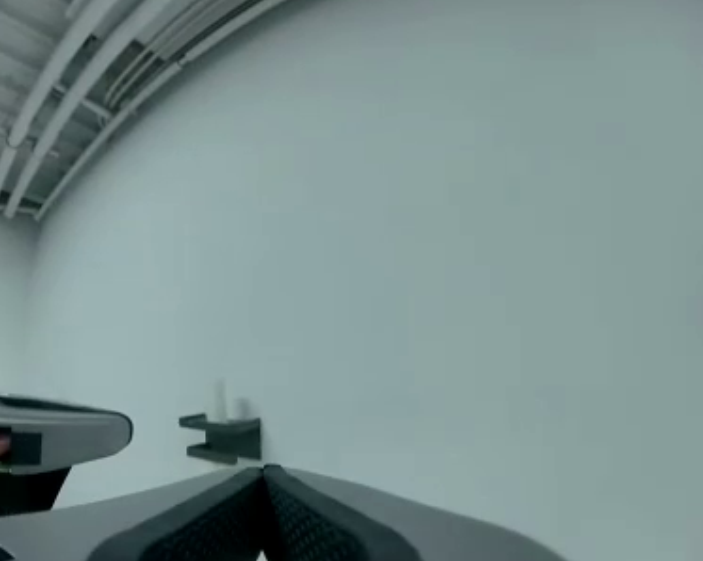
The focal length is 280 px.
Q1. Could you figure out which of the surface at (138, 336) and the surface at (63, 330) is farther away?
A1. surface at (63, 330)

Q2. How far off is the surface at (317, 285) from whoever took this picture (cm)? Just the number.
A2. 58.4

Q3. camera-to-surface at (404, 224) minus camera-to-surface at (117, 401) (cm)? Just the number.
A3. -12.4

